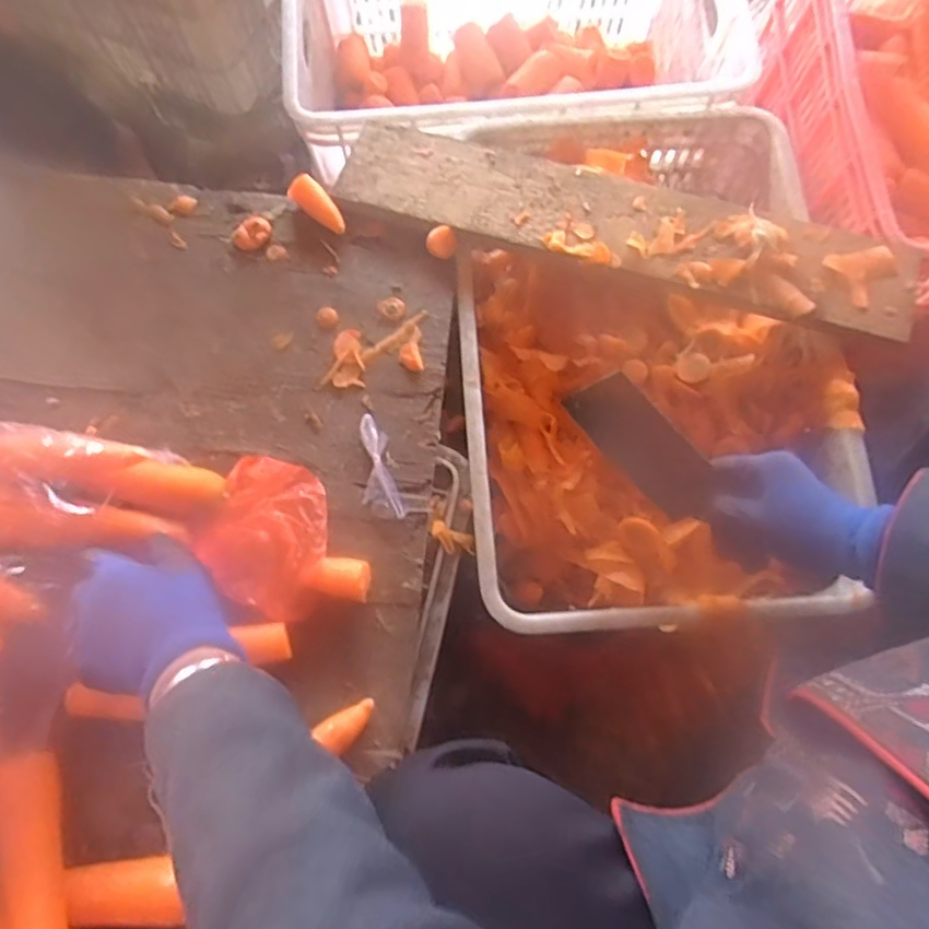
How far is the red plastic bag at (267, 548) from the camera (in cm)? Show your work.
Endpoints: (302, 465), (229, 600)
Real size ≈ 12.7 cm
Size in the image = √((302 − 229)² + (600 − 465)²) = 153 px
Focal length ≈ 630 px
Distance from the camera = focal length × real size / size in the image = 630 × 12.7 / 153 = 52.3 cm
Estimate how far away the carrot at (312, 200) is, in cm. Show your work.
Endpoints: (292, 180), (345, 230)
Real size ≈ 7.1 cm
Size in the image = √((345 − 292)² + (230 − 180)²) = 73 px
Distance from the camera = focal length × real size / size in the image = 630 × 7.1 / 73 = 61.3 cm
